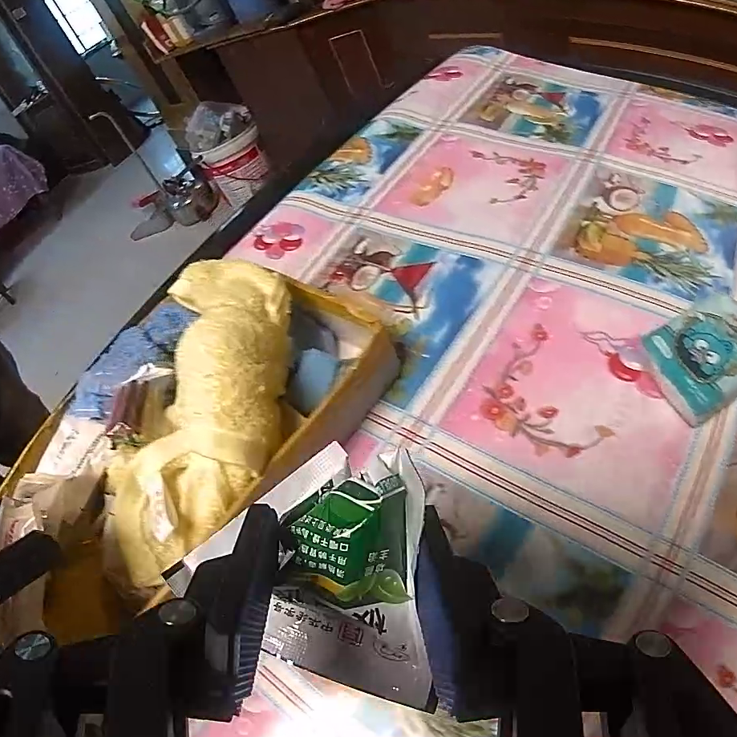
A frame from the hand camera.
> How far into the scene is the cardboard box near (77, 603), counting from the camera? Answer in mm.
226 mm
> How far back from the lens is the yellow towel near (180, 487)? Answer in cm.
23.1 cm
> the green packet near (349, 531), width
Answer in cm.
2.7 cm
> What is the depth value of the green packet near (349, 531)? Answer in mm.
108 mm
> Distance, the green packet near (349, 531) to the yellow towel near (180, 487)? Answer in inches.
5.8 in
